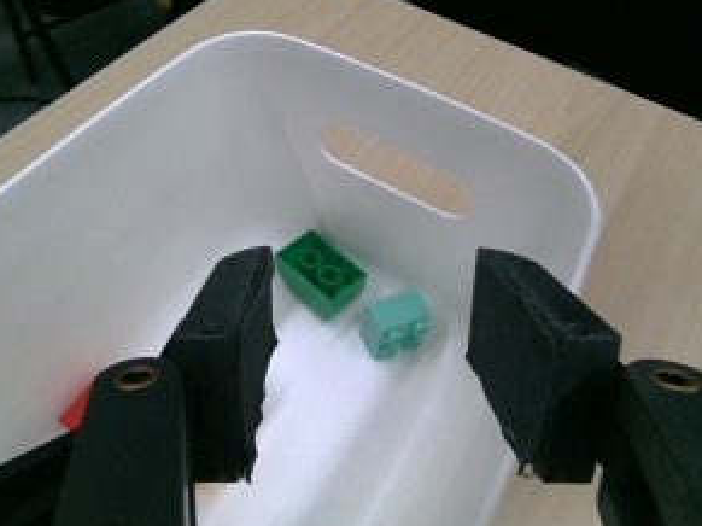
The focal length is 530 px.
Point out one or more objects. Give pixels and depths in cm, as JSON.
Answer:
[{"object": "green brick", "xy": [322, 273], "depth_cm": 30.7}, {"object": "teal brick", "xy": [394, 326], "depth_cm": 28.0}]

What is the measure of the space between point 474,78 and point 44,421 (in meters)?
0.407

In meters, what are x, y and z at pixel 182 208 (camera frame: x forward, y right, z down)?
(0.266, -0.087, -0.028)

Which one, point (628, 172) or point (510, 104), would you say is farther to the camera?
point (510, 104)

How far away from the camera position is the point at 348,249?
32.7 cm

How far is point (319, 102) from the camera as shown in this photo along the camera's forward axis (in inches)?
9.75

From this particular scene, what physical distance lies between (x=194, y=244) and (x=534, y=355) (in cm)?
24.8

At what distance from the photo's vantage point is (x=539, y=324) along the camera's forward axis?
2.64 inches

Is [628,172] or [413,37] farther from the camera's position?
[413,37]

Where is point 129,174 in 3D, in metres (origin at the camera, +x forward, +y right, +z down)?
(0.224, -0.097, -0.038)

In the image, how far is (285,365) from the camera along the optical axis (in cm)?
29.7

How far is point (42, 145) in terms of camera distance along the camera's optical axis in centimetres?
38.7

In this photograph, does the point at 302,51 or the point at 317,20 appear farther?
the point at 317,20

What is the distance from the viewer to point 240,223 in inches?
12.29

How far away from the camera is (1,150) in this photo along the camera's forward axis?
0.382 m

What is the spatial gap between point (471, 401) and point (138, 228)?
0.198m

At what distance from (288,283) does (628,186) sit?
0.875ft

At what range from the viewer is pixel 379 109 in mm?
233
